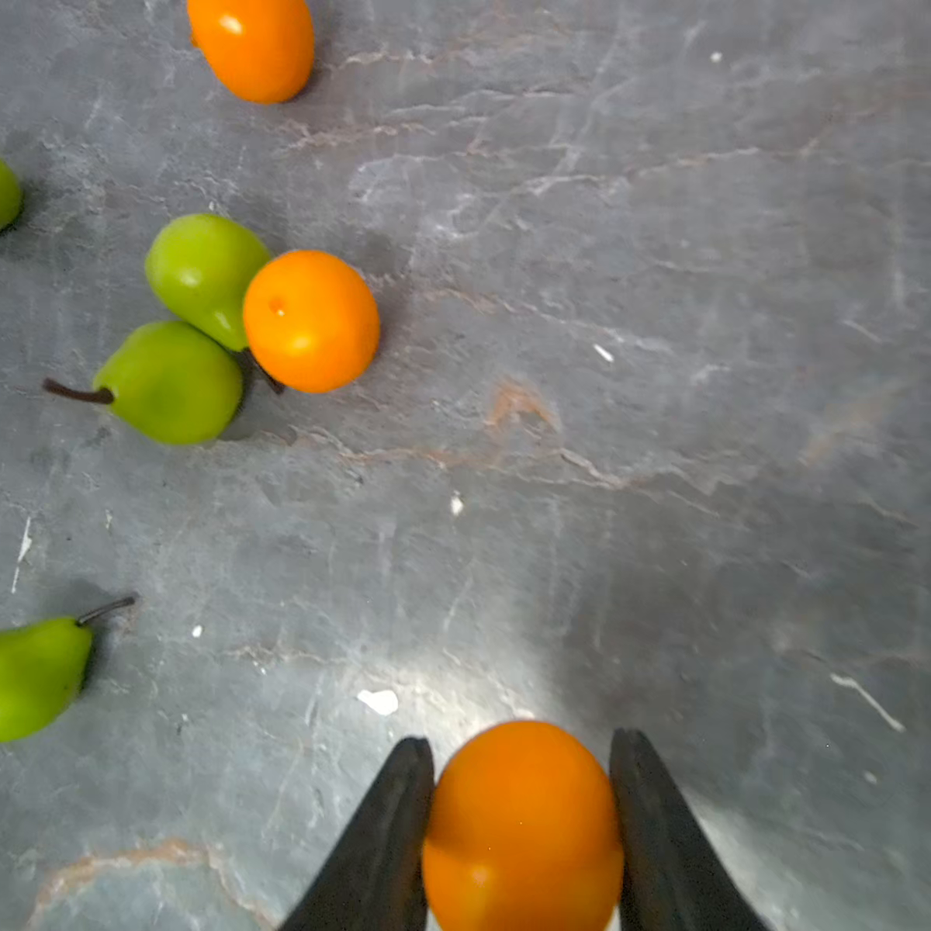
Suppose the small green pear at pixel (9, 687) and the orange at pixel (309, 302) trade spots. Would the small green pear at pixel (9, 687) then be the one farther left in the image?
(a) no
(b) yes
a
If this photo were rotated a quarter turn clockwise, which part would the small green pear at pixel (9, 687) end up in, bottom or top?
(a) top
(b) bottom
a
Which of the small green pear at pixel (9, 687) or the orange at pixel (309, 302) has the larger y coordinate if y increases downward in the image?
(a) the small green pear
(b) the orange
a
If you index the photo as a matrix with rows counted from the top, does the orange at pixel (309, 302) sit in a later row than the small green pear at pixel (9, 687)?
(a) no
(b) yes
a
